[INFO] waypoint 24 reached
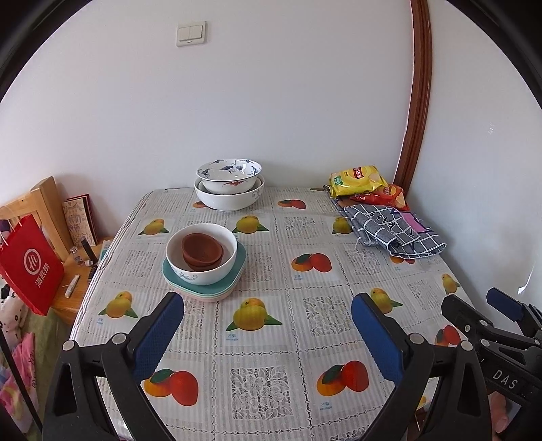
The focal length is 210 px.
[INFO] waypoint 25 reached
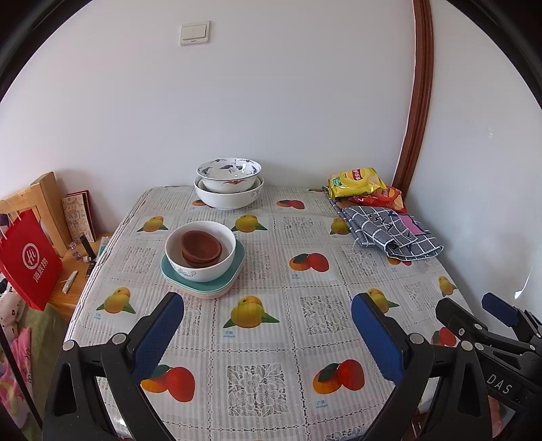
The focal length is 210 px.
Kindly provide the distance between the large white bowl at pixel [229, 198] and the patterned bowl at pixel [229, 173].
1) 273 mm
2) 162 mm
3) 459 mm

2) 162 mm

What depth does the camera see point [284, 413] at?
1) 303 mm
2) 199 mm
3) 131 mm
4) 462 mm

2) 199 mm

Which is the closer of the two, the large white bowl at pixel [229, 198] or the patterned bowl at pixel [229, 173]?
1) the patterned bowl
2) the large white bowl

2) the large white bowl

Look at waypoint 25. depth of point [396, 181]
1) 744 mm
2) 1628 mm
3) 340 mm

1) 744 mm

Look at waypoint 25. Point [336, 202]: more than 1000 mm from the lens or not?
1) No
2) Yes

1) No

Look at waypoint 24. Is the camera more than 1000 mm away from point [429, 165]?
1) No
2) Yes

1) No

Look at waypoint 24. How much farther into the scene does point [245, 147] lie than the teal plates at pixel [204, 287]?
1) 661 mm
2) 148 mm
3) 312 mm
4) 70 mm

3) 312 mm

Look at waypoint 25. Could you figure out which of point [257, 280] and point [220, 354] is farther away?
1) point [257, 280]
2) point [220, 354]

1) point [257, 280]

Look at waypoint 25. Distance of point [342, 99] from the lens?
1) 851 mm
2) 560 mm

2) 560 mm

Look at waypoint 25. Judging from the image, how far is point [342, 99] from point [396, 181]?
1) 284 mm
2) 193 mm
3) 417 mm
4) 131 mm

3) 417 mm

